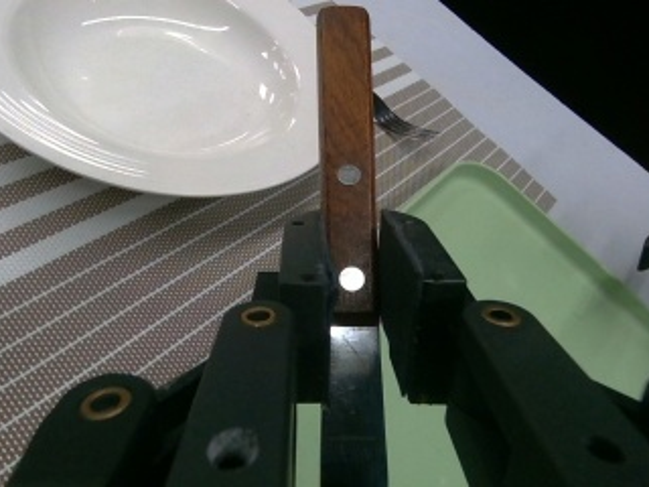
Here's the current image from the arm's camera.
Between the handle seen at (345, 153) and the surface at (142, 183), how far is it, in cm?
Around 11.5cm, point to point.
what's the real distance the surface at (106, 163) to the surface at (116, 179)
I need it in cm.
It's about 1.2cm.
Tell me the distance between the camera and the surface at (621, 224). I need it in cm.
I'd say 38.0cm.
